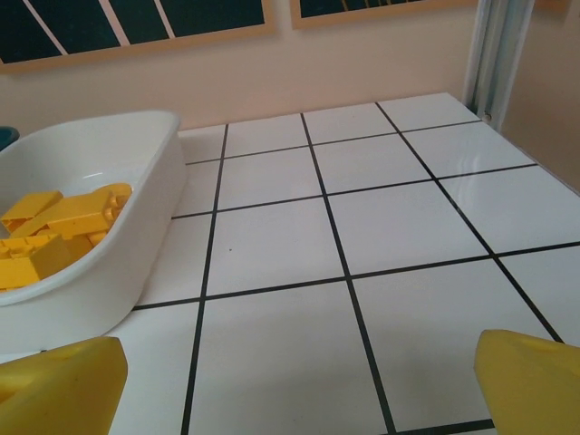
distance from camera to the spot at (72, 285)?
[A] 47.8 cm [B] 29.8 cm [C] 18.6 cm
[C] 18.6 cm
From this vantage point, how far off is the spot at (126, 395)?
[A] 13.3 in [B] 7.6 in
[B] 7.6 in
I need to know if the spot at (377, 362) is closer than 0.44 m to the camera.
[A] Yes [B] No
[A] Yes
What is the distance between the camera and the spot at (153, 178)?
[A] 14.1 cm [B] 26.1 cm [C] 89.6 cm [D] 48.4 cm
[B] 26.1 cm
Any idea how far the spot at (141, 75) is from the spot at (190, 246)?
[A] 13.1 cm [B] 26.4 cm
[B] 26.4 cm
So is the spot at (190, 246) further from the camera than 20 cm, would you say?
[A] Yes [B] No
[A] Yes
